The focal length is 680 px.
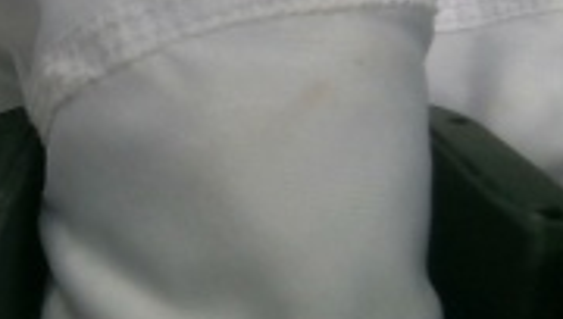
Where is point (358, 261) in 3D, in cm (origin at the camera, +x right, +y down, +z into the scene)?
(0.7, 0.9, 6.5)

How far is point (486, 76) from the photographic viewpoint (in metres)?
0.108

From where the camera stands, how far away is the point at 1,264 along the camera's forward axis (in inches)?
2.61

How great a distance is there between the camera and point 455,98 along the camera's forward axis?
0.354 ft

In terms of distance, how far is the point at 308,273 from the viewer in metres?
0.063

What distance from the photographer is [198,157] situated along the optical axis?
61 millimetres

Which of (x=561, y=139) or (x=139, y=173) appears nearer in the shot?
(x=139, y=173)

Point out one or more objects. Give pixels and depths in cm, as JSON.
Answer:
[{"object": "white cloth", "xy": [236, 211], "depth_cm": 6.1}]

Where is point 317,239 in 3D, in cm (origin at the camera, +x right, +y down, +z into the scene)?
(0.3, 0.7, 6.3)

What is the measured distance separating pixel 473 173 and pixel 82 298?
0.047 metres

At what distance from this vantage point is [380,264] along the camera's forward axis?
6.7cm

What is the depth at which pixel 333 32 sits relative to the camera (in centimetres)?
6.4

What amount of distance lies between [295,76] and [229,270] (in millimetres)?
18

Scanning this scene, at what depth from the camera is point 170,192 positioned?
0.203 ft

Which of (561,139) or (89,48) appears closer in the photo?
(89,48)

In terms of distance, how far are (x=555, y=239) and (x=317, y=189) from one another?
0.090ft
